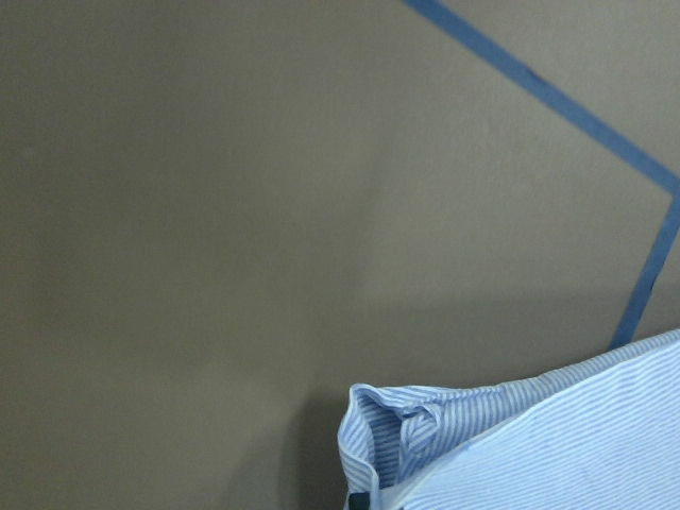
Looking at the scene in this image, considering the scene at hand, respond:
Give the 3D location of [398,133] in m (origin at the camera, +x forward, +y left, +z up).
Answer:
(0.220, -0.026, 0.055)

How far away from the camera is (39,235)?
0.610 ft

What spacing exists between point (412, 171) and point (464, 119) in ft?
0.119

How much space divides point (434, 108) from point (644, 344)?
14.8 centimetres

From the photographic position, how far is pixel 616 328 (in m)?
0.237

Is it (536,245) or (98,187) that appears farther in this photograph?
(536,245)

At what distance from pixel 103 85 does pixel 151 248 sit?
0.218ft

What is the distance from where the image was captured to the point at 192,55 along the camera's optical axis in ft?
0.662

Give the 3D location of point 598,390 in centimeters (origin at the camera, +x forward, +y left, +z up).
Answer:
(22.0, -11.5, -5.9)

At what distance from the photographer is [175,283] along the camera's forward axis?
0.195m

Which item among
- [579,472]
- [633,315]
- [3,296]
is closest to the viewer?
[3,296]

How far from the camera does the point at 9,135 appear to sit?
0.185 m

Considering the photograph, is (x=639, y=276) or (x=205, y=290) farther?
(x=639, y=276)

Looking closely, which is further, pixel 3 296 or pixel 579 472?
pixel 579 472

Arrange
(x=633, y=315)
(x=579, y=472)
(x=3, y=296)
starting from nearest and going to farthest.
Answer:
(x=3, y=296) < (x=579, y=472) < (x=633, y=315)

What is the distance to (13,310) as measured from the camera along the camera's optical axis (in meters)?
0.183

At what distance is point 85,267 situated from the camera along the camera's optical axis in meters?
0.188

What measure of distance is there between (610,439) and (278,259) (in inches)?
6.69

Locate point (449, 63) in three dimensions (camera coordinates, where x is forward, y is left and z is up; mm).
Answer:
(227, -50, 90)

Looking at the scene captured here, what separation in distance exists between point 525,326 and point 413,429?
7.3 centimetres

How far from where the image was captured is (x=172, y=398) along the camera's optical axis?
19.2 cm

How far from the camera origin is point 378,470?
19.5 cm
